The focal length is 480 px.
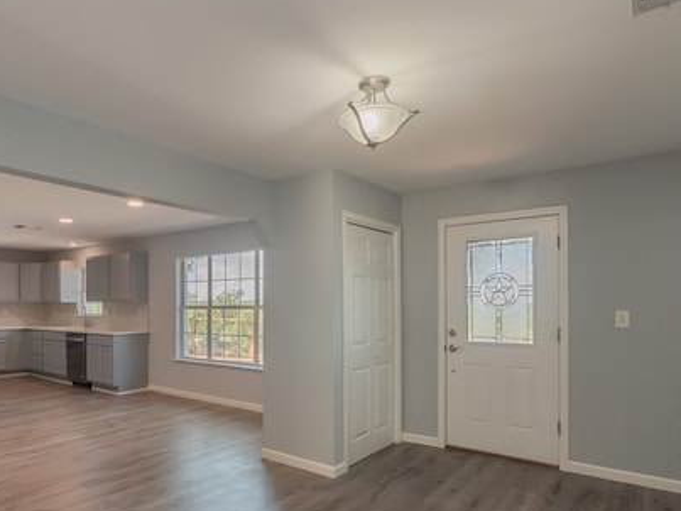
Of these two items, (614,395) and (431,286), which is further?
(431,286)

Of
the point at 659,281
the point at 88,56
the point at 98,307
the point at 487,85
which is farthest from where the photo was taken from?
the point at 98,307

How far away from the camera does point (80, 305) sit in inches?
332

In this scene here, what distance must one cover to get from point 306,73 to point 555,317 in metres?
2.90

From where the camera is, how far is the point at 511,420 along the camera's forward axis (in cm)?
417

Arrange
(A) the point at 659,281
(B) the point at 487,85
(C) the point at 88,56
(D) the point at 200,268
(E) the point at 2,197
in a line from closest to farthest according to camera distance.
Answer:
(C) the point at 88,56 → (B) the point at 487,85 → (A) the point at 659,281 → (E) the point at 2,197 → (D) the point at 200,268

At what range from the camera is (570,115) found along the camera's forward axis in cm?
300

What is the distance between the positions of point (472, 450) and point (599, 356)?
1336 mm

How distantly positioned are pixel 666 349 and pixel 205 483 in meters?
3.50

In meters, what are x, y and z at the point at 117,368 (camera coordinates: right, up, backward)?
(-3.34, -1.68, -6.66)

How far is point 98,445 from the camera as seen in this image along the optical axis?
4158 millimetres

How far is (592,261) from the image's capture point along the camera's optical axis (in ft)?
13.0

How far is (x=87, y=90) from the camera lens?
7.72ft

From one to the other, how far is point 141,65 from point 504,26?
60.2 inches

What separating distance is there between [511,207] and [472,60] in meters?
2.24

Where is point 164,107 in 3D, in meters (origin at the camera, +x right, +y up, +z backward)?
(-0.96, 0.79, -2.59)

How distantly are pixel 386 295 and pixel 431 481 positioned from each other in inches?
66.2

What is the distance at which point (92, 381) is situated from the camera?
272 inches

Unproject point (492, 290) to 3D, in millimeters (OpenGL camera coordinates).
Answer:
(1308, -331, -4367)

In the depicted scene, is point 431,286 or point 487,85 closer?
point 487,85

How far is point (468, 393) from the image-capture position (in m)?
4.37

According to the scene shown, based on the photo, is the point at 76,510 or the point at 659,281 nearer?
the point at 76,510

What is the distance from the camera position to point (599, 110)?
2955 millimetres
